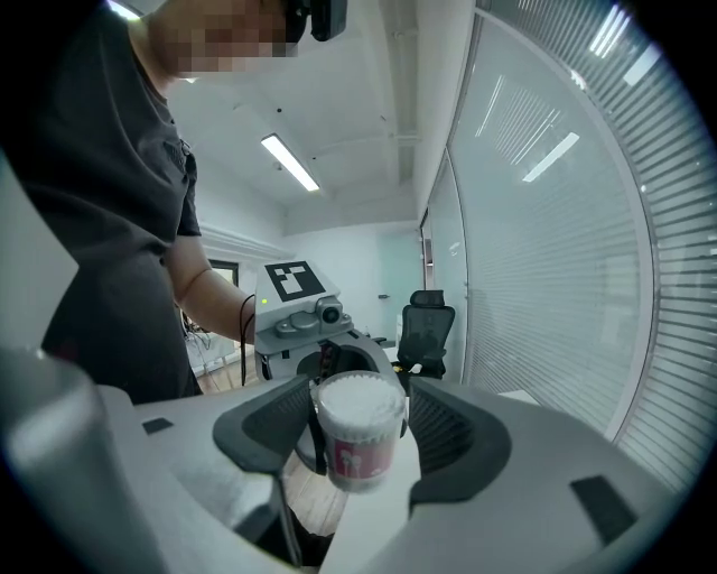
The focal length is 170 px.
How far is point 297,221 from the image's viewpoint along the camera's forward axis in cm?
375.3

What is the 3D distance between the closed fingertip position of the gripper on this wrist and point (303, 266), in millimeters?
127

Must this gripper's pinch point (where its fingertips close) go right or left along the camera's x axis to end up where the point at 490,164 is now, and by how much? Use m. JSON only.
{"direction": "right", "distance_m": 0.687}

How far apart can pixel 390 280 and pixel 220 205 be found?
10.957 ft

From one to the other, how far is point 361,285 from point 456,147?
8.892 ft

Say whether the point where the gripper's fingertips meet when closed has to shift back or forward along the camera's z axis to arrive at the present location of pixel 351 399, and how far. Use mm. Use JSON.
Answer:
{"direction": "back", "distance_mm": 21}

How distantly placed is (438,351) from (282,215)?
4.328m

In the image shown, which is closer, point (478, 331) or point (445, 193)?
point (478, 331)

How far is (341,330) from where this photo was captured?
0.575ft

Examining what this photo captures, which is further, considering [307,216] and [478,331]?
[307,216]

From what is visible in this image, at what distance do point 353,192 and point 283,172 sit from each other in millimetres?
1541

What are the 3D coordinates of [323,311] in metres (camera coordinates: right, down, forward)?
(-0.034, 0.017, 0.158)

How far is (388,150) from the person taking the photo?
2250 millimetres

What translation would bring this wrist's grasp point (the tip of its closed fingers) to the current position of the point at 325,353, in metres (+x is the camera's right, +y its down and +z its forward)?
(-0.027, 0.009, 0.062)

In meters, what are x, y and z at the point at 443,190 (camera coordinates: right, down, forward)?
(0.855, -1.051, 1.462)

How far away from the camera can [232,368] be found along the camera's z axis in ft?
7.926

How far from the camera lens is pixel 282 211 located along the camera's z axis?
3765 mm

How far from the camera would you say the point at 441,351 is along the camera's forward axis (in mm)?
1049

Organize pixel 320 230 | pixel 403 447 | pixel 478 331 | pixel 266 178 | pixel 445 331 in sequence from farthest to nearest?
1. pixel 320 230
2. pixel 266 178
3. pixel 445 331
4. pixel 478 331
5. pixel 403 447

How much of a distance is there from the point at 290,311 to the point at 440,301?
4.836ft

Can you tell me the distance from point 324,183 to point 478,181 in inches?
127.43

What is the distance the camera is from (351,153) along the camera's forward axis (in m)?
2.416

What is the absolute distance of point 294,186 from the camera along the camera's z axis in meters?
3.080

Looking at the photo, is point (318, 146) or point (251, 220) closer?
point (318, 146)

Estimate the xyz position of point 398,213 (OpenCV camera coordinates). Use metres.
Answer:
(0.818, -1.657, 3.271)

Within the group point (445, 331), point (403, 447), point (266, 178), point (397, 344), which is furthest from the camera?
point (266, 178)

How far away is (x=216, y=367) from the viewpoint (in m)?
2.116
